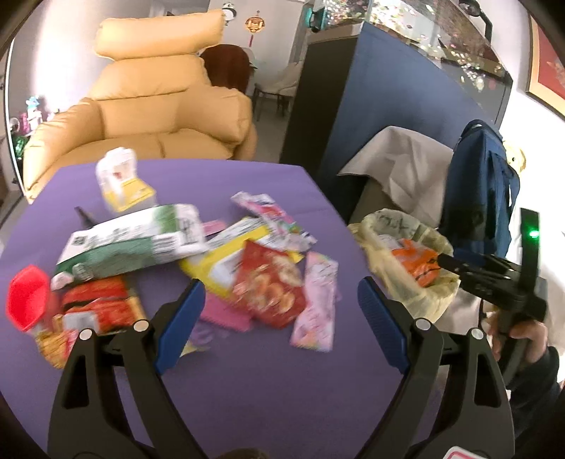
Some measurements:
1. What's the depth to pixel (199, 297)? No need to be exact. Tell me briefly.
10 cm from the camera.
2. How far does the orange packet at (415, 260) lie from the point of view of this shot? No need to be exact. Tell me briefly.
Close to 31 cm.
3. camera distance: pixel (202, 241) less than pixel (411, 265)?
yep
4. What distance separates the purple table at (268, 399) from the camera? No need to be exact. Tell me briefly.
Approximately 13 cm.
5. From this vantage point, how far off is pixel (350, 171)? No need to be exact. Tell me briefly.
Roughly 59 cm from the viewpoint.
